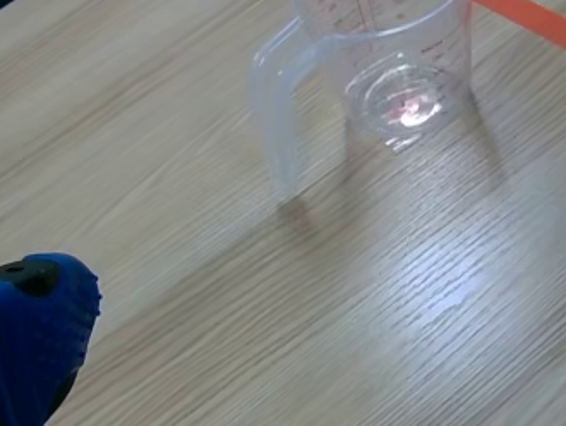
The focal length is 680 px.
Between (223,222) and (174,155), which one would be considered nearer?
(223,222)

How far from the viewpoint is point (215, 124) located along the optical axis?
44.1 cm

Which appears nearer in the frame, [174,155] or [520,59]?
[520,59]

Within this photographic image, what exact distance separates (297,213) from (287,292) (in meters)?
0.05

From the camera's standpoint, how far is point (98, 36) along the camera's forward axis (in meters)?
0.55

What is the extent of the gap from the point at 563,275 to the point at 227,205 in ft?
0.62

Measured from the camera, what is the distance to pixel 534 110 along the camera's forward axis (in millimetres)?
368

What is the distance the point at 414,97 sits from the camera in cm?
35.8

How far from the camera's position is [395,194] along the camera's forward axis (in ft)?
1.19

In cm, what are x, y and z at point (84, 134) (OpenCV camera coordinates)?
(-13.8, -5.4, 47.7)

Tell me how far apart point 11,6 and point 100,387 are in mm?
419

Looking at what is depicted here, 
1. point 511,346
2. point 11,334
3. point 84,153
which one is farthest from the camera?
point 84,153

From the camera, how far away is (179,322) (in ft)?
1.17

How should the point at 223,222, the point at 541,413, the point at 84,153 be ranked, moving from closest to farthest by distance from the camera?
the point at 541,413 < the point at 223,222 < the point at 84,153

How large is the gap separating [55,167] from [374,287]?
24.9 centimetres

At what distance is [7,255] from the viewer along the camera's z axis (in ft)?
1.40

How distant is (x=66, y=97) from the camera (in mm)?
511

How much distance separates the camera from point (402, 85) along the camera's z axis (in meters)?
0.35

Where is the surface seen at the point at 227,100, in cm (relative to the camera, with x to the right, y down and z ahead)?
(-3.7, -7.4, 45.2)

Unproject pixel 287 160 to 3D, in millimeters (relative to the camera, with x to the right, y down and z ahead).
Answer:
(3, -28, 372)

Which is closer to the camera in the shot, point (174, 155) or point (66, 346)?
point (66, 346)

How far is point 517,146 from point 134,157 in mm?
238

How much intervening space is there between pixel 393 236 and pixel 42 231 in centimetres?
22.6
